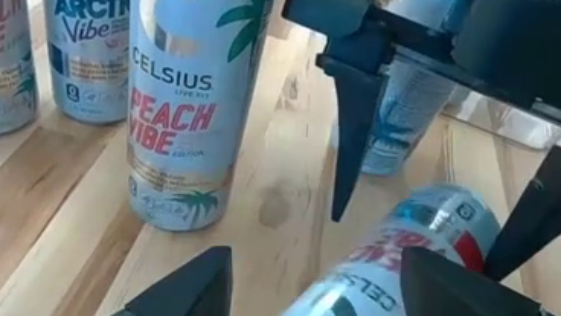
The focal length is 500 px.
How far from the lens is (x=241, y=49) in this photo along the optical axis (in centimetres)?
19.5

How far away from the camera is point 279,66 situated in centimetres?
41.5

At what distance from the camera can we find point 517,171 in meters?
0.379

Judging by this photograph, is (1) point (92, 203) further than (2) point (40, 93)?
No

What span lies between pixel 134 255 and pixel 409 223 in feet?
0.448

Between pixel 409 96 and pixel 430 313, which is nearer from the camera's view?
pixel 430 313

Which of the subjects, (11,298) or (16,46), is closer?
(11,298)

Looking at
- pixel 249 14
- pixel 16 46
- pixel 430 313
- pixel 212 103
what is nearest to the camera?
pixel 430 313

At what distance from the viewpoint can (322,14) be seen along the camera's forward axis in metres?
0.195

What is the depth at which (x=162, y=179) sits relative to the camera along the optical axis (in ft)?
0.783

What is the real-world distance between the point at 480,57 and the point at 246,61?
93mm

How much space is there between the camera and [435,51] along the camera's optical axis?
0.671 feet

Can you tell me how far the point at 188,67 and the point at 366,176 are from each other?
174 millimetres

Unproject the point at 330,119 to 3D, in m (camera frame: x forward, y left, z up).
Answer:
(0.375, -0.037, 0.028)

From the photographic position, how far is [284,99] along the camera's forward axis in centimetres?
38.0

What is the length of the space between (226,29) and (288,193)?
0.141m

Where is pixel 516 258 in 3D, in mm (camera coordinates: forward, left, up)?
(214, -103, -44)

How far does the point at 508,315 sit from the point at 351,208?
238mm

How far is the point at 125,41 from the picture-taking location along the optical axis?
0.928 ft

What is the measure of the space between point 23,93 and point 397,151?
227 millimetres

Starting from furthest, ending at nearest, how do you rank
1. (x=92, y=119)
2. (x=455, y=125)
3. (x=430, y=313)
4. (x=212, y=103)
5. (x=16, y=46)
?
(x=455, y=125), (x=92, y=119), (x=16, y=46), (x=212, y=103), (x=430, y=313)

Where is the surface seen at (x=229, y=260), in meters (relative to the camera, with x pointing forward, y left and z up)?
(0.099, 0.010, -0.021)

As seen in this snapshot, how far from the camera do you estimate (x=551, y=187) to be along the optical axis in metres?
0.205
